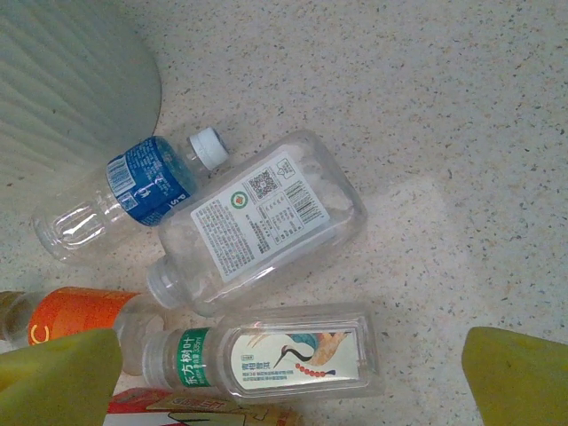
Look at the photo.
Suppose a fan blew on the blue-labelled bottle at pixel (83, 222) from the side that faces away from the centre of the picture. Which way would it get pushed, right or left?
right
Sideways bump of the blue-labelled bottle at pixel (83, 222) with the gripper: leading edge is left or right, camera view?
left
